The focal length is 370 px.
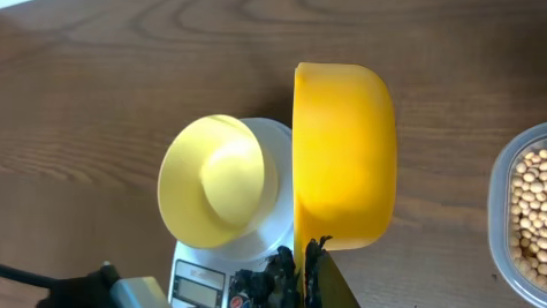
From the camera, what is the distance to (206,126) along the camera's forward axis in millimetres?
357

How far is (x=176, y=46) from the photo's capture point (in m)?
0.52

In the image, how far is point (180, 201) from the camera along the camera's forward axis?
14.53 inches

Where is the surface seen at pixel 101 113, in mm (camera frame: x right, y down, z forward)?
(-258, -61, 573)

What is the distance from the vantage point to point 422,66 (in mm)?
346

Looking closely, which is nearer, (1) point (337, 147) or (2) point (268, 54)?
(1) point (337, 147)

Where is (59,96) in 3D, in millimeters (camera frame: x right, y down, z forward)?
(-361, -97, 642)

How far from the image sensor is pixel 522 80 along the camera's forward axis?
0.989 feet

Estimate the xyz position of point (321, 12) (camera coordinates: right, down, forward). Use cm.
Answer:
(5.5, -16.0, 41.7)

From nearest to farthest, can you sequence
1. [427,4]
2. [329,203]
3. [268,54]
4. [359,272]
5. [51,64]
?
1. [329,203]
2. [359,272]
3. [427,4]
4. [268,54]
5. [51,64]

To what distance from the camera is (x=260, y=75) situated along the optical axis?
0.44 meters

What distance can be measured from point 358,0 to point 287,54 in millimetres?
97

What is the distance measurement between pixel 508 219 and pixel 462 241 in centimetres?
7.1

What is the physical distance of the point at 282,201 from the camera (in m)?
0.34

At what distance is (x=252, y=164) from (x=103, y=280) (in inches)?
6.93

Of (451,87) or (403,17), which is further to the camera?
(403,17)

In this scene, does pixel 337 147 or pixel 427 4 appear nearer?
pixel 337 147

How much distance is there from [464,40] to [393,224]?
18.0 cm

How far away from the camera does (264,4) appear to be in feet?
1.51

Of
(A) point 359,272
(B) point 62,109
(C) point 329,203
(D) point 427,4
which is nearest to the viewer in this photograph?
(C) point 329,203

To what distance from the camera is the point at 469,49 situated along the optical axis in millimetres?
329

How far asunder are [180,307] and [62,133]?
37.3 cm

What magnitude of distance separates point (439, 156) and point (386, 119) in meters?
0.24
